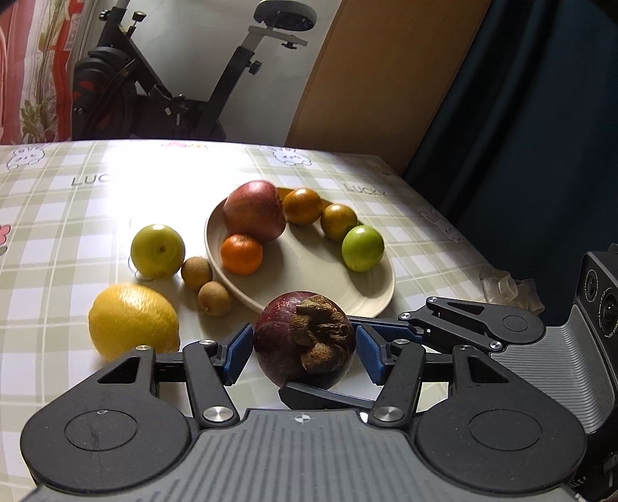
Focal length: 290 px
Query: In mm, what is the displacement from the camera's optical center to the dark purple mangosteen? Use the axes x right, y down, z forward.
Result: [-8, 34, 129]
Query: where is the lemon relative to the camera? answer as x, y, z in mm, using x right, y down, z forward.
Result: [-95, 33, 140]
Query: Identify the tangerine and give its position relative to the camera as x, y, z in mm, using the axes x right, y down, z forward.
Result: [-52, -6, 241]
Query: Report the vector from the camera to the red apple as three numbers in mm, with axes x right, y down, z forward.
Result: [-45, -45, 255]
